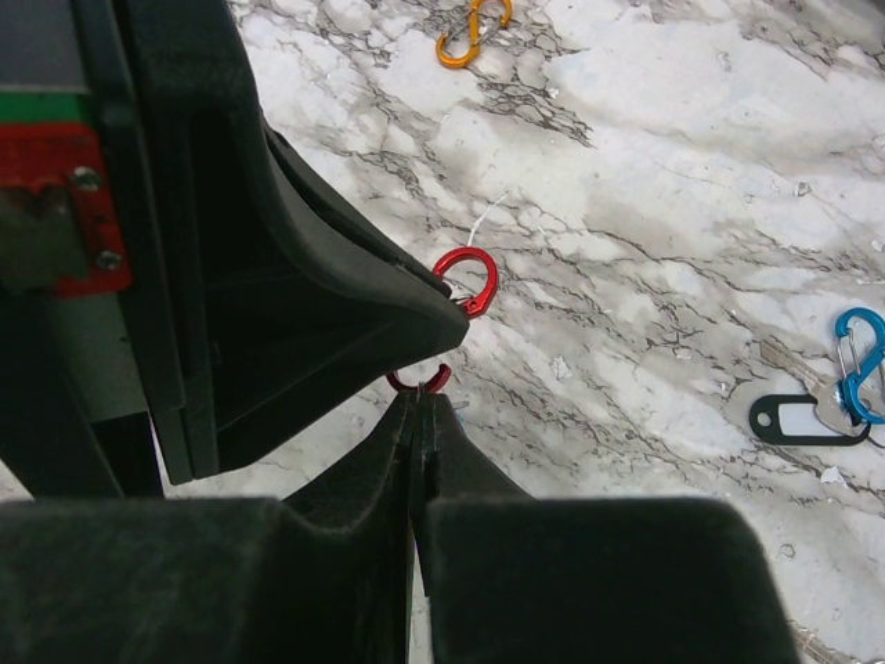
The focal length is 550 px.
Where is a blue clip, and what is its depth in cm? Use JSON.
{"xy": [852, 381], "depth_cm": 23.0}
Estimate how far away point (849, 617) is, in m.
0.219
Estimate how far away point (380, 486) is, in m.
0.083
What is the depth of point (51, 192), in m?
0.049
